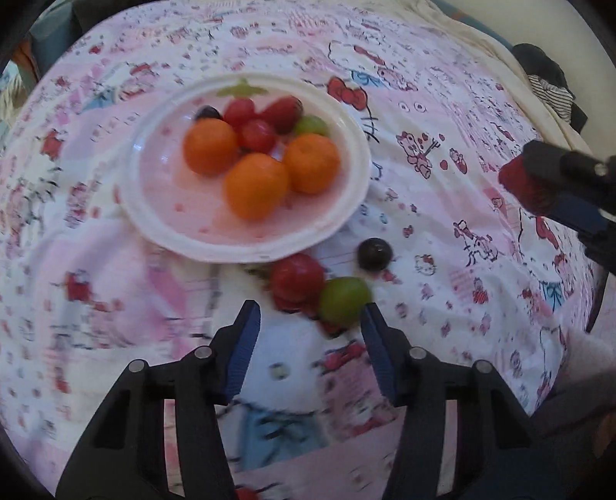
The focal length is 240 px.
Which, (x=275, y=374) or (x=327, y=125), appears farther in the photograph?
(x=327, y=125)

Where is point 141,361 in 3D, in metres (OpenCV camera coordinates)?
(-0.063, 0.043, 0.065)

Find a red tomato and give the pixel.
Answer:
[297,277]

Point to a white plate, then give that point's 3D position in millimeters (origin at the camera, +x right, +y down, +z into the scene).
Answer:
[347, 208], at (25, -25, 154)

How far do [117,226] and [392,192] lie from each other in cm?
20.9

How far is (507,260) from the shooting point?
17.5cm

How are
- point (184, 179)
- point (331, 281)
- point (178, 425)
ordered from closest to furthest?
point (178, 425), point (331, 281), point (184, 179)

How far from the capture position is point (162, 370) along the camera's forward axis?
68 millimetres

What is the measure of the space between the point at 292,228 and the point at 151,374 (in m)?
0.118

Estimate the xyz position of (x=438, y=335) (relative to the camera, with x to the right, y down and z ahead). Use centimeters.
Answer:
(8.9, 6.1, 13.8)

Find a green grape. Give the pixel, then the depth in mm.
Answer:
(345, 300), 126 mm

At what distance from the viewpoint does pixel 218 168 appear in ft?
0.506

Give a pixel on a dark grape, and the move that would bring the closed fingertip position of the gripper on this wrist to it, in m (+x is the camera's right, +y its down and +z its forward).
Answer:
(374, 254), offset (0.044, -0.030, 0.025)

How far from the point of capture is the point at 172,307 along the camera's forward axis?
0.125m

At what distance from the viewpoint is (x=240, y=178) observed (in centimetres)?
13.3

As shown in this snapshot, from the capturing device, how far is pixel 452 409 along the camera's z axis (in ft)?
0.366

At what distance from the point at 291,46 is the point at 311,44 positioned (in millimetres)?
35

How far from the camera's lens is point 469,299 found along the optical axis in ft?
0.496

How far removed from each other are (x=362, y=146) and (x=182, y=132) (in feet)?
0.515

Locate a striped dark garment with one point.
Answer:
(551,89)

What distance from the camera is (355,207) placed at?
0.502ft

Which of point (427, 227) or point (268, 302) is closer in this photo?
point (268, 302)
